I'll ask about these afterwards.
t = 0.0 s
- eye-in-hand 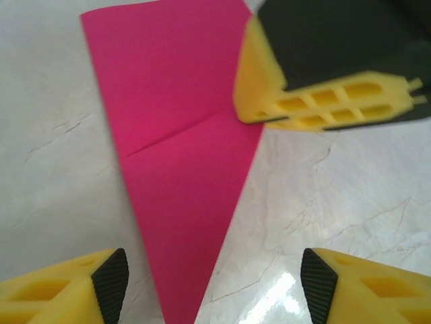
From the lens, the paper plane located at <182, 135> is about 5.8 inches away.
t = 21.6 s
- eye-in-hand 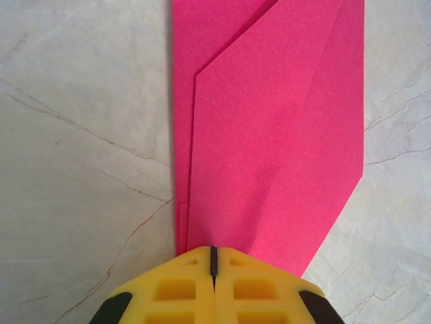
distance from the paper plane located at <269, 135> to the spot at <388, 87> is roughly 3.4 inches
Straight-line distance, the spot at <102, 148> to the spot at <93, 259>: 1.3 inches.
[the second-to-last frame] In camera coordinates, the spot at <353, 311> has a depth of 2.4 inches.
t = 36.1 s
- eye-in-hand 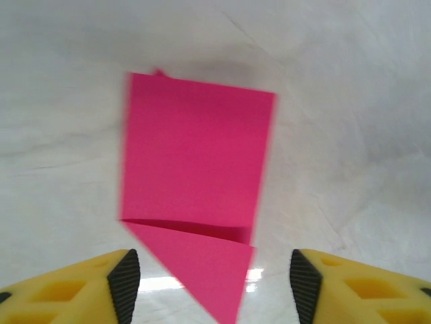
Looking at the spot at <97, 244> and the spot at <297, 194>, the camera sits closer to the spot at <97, 244>.
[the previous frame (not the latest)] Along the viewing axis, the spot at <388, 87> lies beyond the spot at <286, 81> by 1.5 inches.
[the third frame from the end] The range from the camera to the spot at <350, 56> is 2.8 inches.
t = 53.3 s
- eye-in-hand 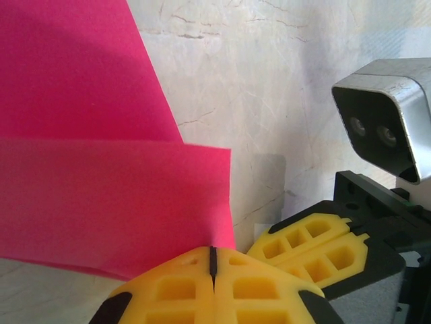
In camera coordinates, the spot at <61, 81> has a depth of 2.3 inches.
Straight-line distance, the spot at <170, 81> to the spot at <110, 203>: 1.6 inches.
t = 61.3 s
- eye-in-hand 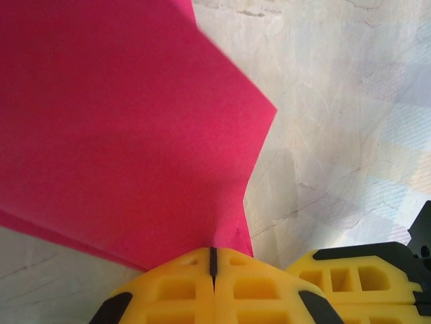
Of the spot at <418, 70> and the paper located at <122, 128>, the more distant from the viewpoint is the spot at <418, 70>.
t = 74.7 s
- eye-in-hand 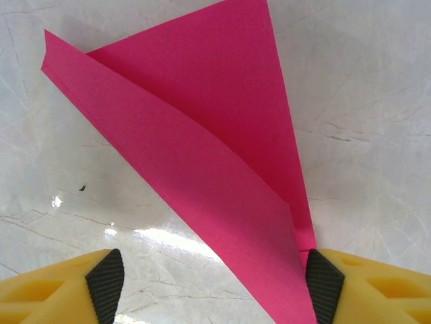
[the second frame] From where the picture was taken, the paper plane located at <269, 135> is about 3.9 inches away.
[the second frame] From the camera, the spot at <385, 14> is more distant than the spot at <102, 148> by 2.2 inches.
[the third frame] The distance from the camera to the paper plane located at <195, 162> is 7.2 inches.
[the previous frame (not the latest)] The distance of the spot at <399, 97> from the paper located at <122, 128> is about 7.0 inches.
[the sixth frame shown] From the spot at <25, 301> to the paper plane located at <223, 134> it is 3.1 inches.
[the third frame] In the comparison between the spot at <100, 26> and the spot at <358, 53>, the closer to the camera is the spot at <100, 26>.
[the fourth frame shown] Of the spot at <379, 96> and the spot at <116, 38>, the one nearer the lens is the spot at <116, 38>.
